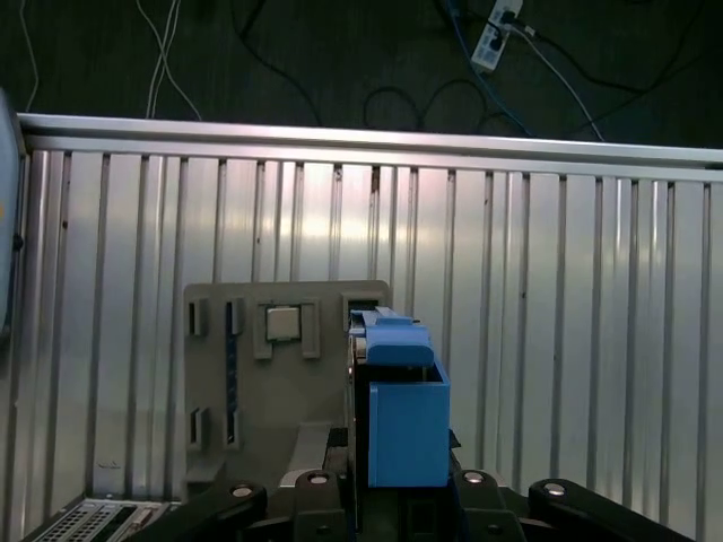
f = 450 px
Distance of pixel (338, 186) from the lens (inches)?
18.6
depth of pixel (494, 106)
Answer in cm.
132.8
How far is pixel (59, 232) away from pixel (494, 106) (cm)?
121.4
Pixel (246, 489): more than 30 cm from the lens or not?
No.
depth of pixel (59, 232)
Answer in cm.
45.9
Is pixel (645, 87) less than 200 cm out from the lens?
Yes.
